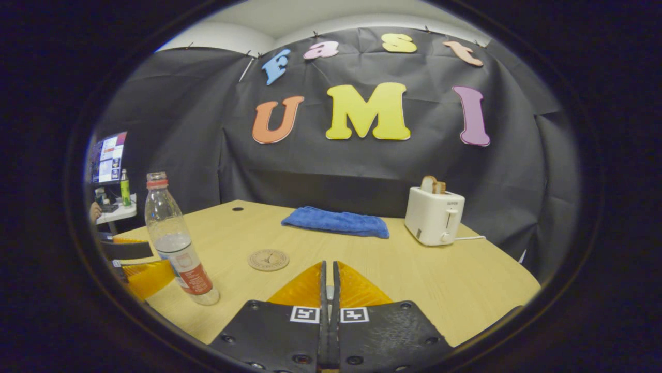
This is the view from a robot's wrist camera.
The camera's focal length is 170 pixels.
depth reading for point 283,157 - 0.753 metres
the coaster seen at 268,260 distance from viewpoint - 0.315 metres
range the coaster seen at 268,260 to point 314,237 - 0.176 metres
